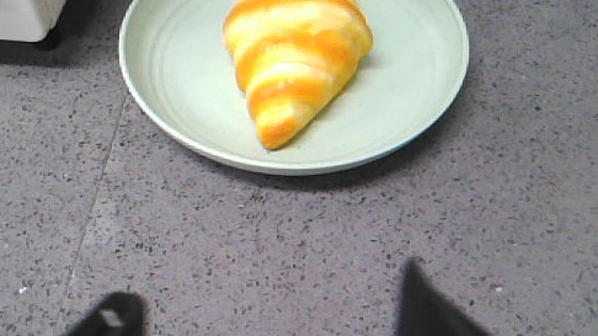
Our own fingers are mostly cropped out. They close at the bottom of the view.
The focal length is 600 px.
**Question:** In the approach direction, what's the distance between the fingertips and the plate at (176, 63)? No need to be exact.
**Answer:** ~26 cm.

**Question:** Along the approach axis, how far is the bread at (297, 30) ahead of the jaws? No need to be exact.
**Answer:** ~23 cm.

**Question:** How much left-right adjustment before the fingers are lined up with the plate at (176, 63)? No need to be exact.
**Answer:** 5 cm to the left.

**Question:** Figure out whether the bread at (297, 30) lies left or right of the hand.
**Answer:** Right.

